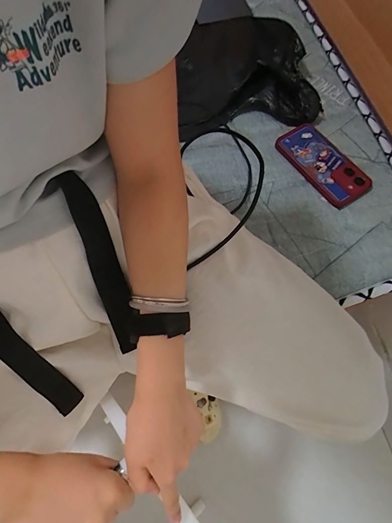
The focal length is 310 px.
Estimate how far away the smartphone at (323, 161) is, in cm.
52.1
